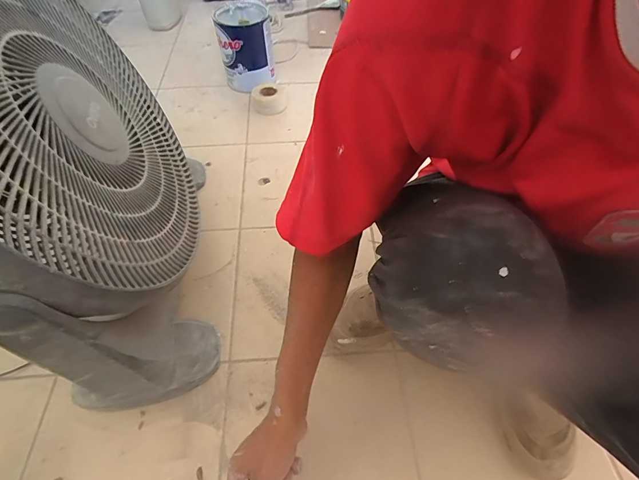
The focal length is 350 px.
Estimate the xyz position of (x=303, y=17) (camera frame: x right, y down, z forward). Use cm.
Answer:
(-6.7, -93.3, 145.7)

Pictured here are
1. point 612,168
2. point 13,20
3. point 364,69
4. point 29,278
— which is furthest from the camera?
point 13,20

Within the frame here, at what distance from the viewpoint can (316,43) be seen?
1296 mm

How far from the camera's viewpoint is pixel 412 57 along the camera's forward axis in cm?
19.9

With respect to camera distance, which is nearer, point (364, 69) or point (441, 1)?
point (441, 1)

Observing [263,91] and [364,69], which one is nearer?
[364,69]

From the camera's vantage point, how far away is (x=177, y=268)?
0.546 meters

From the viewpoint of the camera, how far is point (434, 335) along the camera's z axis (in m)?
0.218

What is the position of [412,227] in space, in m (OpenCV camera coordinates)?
(0.070, -0.009, 0.261)

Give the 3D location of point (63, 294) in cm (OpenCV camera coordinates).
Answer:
(-26.0, 5.6, 35.4)

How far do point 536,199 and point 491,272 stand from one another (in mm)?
108

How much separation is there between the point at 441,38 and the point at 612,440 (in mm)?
288

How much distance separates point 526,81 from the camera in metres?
0.204

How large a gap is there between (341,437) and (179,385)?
0.280 m

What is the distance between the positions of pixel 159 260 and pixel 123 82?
34.4 cm

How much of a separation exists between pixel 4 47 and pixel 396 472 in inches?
30.26

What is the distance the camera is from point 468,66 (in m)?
0.201

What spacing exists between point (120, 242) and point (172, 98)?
84.5 cm

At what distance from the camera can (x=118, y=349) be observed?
44.3cm

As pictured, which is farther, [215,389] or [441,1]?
[215,389]

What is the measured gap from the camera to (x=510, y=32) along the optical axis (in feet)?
0.603

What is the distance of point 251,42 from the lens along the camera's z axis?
1012 mm

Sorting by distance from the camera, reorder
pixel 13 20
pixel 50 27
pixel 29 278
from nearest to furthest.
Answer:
pixel 29 278 < pixel 13 20 < pixel 50 27
